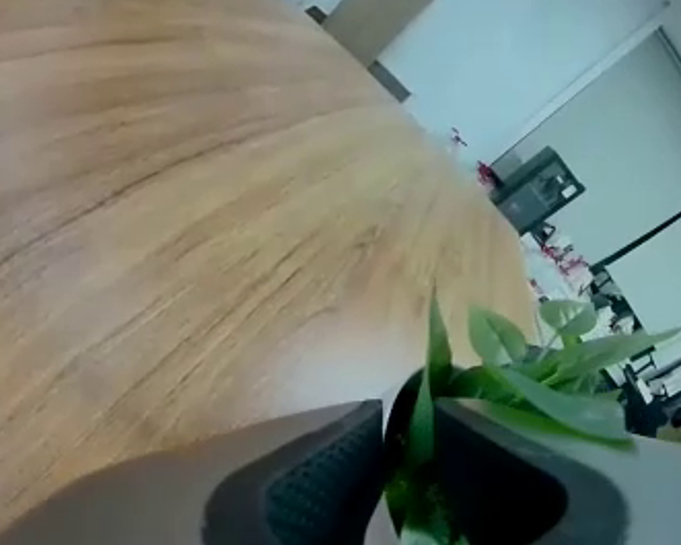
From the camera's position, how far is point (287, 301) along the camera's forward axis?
0.252 metres

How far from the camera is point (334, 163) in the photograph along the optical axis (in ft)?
1.334

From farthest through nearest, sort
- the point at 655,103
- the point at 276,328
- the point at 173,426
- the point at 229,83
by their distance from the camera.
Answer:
the point at 655,103, the point at 229,83, the point at 276,328, the point at 173,426

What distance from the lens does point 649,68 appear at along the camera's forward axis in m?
1.570

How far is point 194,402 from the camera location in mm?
176

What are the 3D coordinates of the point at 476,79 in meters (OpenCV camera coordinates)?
(1.154, -1.750, 2.288)

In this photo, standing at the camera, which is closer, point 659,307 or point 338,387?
point 338,387

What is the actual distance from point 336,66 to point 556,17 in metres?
2.655

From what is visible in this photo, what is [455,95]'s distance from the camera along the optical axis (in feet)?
8.003

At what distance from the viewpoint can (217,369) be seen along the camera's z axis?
194 mm

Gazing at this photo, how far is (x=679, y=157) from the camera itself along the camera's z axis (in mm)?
1797

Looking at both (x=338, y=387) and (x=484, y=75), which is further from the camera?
(x=484, y=75)

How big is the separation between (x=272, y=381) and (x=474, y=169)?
2.590 m

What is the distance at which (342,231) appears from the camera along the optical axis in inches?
13.47

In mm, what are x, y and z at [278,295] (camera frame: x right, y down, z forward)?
(-49, 18, 251)

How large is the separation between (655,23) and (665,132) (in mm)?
1064

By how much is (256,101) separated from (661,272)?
4318mm

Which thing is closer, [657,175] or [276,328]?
[276,328]

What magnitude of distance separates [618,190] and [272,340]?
358.9cm

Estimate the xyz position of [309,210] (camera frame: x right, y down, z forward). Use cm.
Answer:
(-3.3, -6.4, 32.7)

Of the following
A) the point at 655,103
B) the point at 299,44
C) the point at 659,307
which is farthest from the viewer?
the point at 659,307

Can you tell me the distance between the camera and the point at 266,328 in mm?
230

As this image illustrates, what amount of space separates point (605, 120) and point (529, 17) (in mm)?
1206
